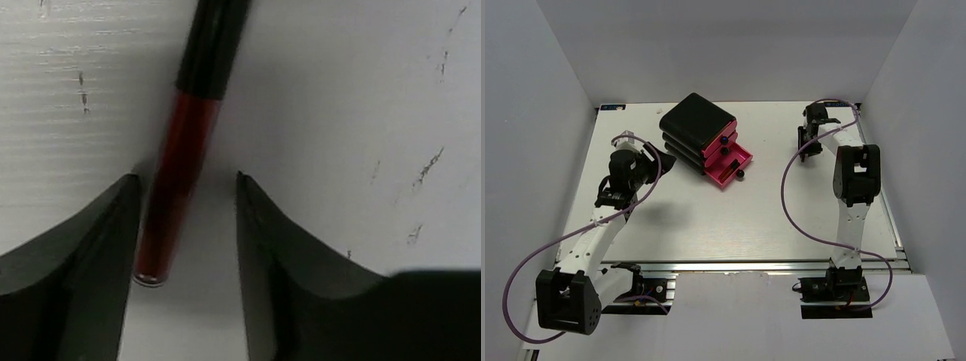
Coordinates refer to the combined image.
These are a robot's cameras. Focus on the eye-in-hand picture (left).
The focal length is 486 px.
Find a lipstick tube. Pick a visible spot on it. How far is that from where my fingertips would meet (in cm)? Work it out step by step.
Where the fingertips would meet: at (187, 186), depth: about 14.9 cm
Lipstick tube: at (197, 106), depth: about 13.2 cm
Ahead = object depth - fingertip depth = 13.2 - 14.9 = -1.7 cm
Right of the fingertips: about 0.3 cm
Down from the fingertips: about -2.3 cm
Total distance = sqrt(ahead^2 + right^2 + down^2) = sqrt((-1.7)^2 + 0.3^2 + (-2.3)^2) = 2.9 cm
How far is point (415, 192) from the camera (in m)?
0.154
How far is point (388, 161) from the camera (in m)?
0.149
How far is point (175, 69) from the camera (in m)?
0.135
